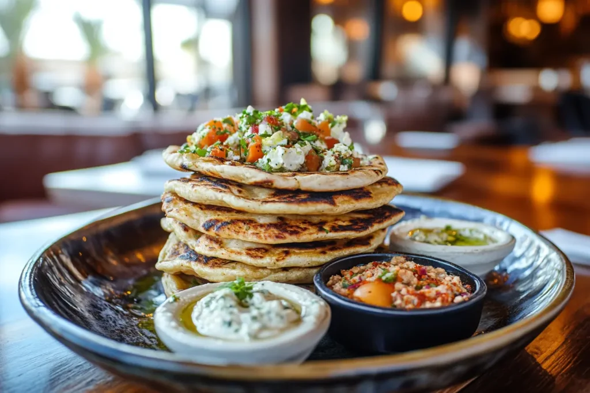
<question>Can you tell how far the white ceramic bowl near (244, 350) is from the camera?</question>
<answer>34.0 cm</answer>
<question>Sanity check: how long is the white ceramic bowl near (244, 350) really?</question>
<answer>7.9 cm</answer>
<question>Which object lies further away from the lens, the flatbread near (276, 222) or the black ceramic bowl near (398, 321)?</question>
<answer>The flatbread</answer>
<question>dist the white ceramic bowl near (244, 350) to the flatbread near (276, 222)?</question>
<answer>11.0 cm</answer>
